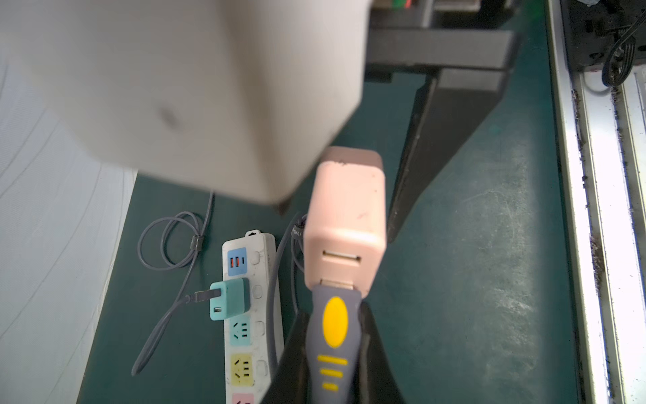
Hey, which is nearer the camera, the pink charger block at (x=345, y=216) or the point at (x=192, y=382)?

the pink charger block at (x=345, y=216)

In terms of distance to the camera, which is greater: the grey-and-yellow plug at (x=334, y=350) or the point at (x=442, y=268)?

the point at (x=442, y=268)

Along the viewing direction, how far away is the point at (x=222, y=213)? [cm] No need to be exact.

39 centimeters

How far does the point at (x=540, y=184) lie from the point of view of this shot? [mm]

238 millimeters

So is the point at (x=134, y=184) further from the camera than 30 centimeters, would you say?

yes

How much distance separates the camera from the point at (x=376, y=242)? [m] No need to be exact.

0.06 meters

